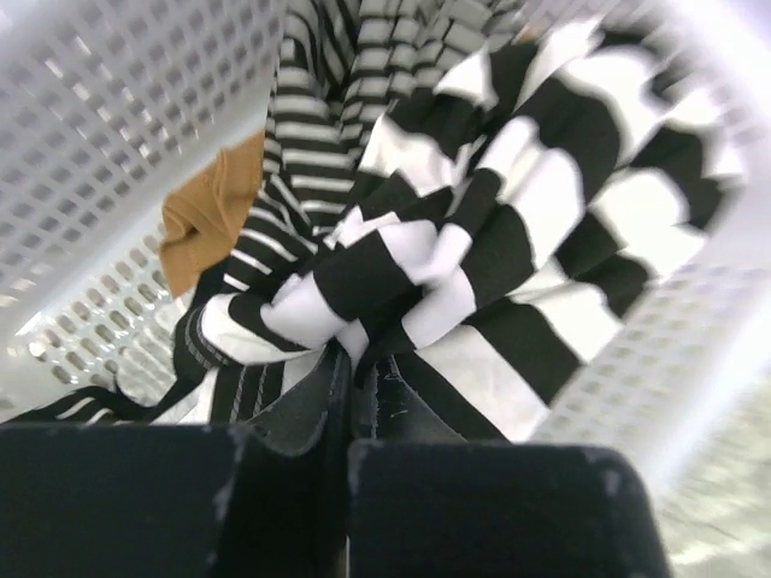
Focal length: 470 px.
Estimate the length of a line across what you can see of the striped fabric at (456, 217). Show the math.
Real size ≈ 15.8 cm
Edge pixels: (254, 205), (706, 234)
Apparent size = √((706 - 254)² + (234 - 205)²) = 453 px
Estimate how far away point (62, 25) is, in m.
0.149
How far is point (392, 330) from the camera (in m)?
0.136
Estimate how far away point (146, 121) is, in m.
0.201
